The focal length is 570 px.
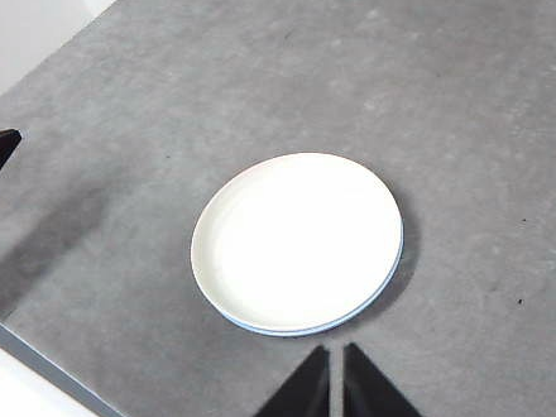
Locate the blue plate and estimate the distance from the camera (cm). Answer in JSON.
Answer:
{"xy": [387, 272], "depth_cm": 50.3}

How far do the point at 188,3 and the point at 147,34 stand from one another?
82 millimetres

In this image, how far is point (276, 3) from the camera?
2.722 ft

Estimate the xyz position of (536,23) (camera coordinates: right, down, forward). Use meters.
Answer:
(0.310, -0.223, 0.668)

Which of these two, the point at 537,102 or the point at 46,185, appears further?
the point at 46,185

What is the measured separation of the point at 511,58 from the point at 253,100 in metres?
0.310

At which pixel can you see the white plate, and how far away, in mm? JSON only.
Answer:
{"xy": [296, 239], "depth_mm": 560}

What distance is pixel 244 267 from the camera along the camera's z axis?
0.557 meters

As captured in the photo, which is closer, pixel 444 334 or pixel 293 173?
pixel 444 334

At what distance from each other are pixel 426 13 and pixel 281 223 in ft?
1.187

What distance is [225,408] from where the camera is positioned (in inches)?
19.16

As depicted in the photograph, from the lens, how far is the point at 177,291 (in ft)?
1.887

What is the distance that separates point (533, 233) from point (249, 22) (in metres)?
0.504

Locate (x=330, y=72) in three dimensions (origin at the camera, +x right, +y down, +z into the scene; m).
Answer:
(0.065, -0.169, 0.711)

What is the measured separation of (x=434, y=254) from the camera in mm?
518

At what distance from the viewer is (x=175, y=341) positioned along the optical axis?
21.30 inches

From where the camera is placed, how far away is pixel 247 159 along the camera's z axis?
659 millimetres

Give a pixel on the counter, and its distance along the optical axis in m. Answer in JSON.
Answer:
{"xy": [550, 177], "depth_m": 0.534}

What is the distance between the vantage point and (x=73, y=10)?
1514mm

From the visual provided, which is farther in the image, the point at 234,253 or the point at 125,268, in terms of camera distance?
the point at 125,268
